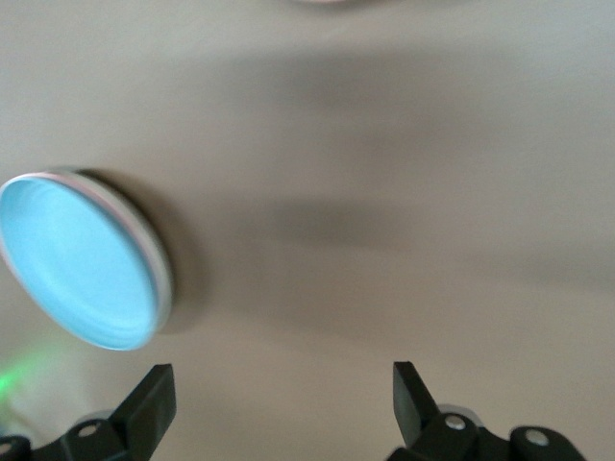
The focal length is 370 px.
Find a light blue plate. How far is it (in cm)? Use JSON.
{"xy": [78, 249], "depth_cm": 38.0}
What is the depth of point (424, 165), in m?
0.25
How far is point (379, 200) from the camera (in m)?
0.27
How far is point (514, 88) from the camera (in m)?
0.22
